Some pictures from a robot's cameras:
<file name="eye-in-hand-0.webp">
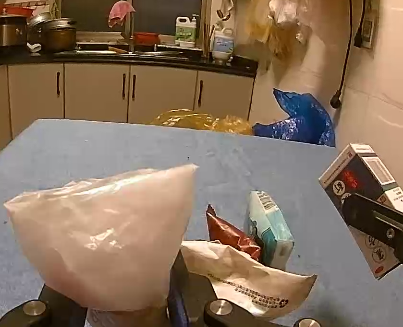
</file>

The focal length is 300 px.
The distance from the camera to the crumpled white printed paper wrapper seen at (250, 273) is 16.5 centimeters.
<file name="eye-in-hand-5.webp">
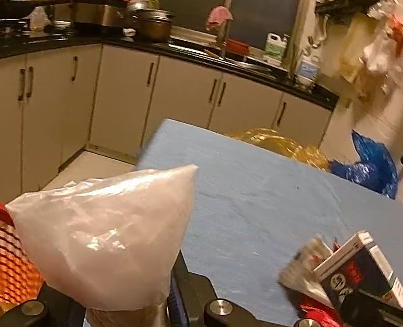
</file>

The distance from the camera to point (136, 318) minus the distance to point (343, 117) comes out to -136.9 centimeters.
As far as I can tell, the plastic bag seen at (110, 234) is 6.8 centimeters from the camera.
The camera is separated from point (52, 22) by 142.3 centimeters.
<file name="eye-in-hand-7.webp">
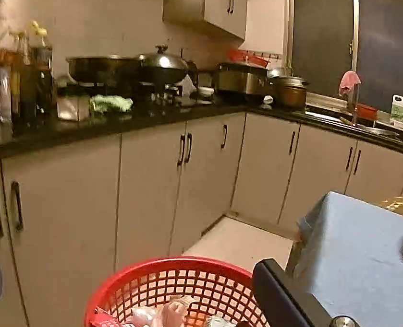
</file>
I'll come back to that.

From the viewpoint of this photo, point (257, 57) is 214.7 centimeters away.
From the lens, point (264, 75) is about 176.0 centimeters away.
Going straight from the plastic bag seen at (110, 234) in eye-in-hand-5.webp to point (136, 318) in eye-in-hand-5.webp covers 3.7 centimeters.
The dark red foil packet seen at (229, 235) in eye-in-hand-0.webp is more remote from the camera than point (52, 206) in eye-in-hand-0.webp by 16.4 centimeters.
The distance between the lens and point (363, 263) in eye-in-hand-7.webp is 38.6 centimeters.
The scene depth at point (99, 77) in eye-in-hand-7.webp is 96.5 centimeters.
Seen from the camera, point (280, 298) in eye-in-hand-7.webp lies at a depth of 9.2 centimeters.
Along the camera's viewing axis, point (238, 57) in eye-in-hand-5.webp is 194.4 centimeters out.
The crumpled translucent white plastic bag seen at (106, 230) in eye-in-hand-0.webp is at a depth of 6.7 centimeters.
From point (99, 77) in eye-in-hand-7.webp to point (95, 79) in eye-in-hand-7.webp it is 1.7 centimeters.
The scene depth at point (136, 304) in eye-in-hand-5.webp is 7.5 centimeters.
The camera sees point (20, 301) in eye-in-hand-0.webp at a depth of 15.9 centimeters.
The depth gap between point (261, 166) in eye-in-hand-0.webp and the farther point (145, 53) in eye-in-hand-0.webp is 131.8 centimeters.
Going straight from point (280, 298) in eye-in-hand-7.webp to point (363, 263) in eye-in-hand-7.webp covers 38.5 centimeters.
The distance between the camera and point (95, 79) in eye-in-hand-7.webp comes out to 96.8 centimeters.
